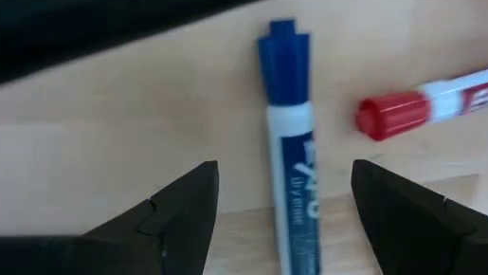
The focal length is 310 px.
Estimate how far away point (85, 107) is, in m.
0.10
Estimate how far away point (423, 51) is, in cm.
13.0
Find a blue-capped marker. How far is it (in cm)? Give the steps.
Pixel: (289, 185)
Endpoints: (270, 156), (313, 154)
Apparent span = sqrt((313 - 270)^2 + (156 - 154)^2) = 43 px
Real span ≈ 1.6 cm
Distance from the camera = focal length * real span / apparent span = 310 * 1.6 / 43 = 11.5 cm
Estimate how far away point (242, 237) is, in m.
0.13
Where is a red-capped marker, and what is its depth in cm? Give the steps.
Pixel: (457, 100)
Endpoints: (456, 77), (465, 113)
Apparent span = sqrt((465 - 456)^2 + (113 - 77)^2) = 37 px
Real span ≈ 1.5 cm
Distance from the camera = focal length * real span / apparent span = 310 * 1.5 / 37 = 12.6 cm
